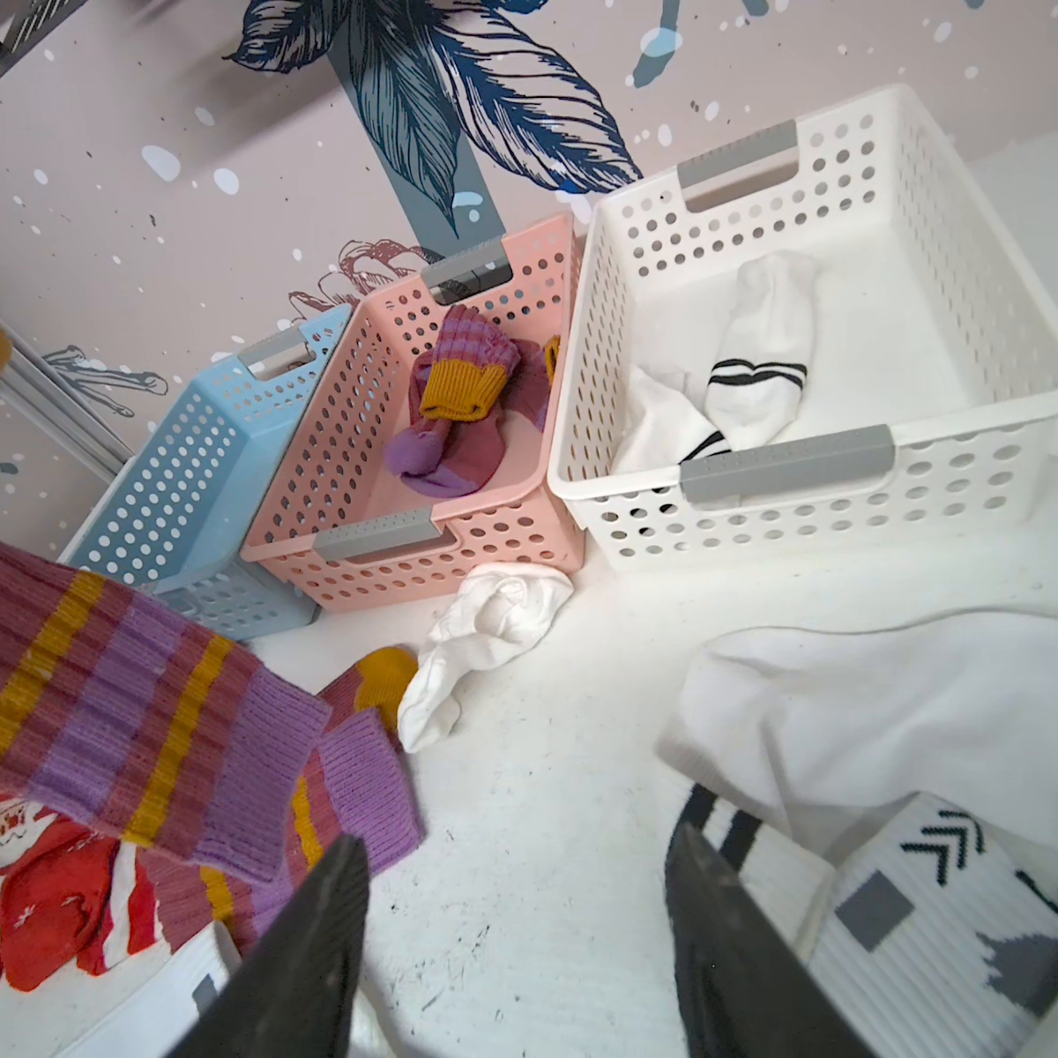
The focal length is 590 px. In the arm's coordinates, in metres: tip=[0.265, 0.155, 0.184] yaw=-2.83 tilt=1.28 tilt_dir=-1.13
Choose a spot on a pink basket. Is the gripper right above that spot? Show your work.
Pink basket: at (347, 534)
Where the gripper would land: (711, 1026)
Error right in the picture ≈ -0.141 m
Error up in the picture ≈ 0.200 m
Picture right, in the arm's axes = (cos(yaw), sin(yaw)) = (cos(-2.83), sin(-2.83)) = (-0.952, -0.307)
Picture up, in the arm's axes = (-sin(yaw), cos(yaw)) = (0.307, -0.952)
Move = error right × picture right + error up × picture up = -0.141 × (-0.952, -0.307) + 0.200 × (0.307, -0.952) = (0.196, -0.147) m
Goal = tip + move = (0.265, 0.155) + (0.196, -0.147) = (0.461, 0.008) m
Length of the move = √(0.196² + (-0.147)²) = 0.245 m
Lined up (within 0.02 m)? 0.245 ≥ 0.02, so no
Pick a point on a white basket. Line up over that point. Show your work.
White basket: at (953, 380)
Where the gripper would land: (711, 1026)
Error right in the picture ≈ 0.191 m
Error up in the picture ≈ 0.253 m
Picture right, in the arm's axes = (cos(yaw), sin(yaw)) = (cos(-2.83), sin(-2.83)) = (-0.952, -0.307)
Picture up, in the arm's axes = (-sin(yaw), cos(yaw)) = (0.307, -0.952)
Move = error right × picture right + error up × picture up = 0.191 × (-0.952, -0.307) + 0.253 × (0.307, -0.952) = (-0.104, -0.299) m
Goal = tip + move = (0.265, 0.155) + (-0.104, -0.299) = (0.161, -0.144) m
Length of the move = √((-0.104)² + (-0.299)²) = 0.317 m
Lined up before moving (within 0.02 m)? 0.317 ≥ 0.02, so no
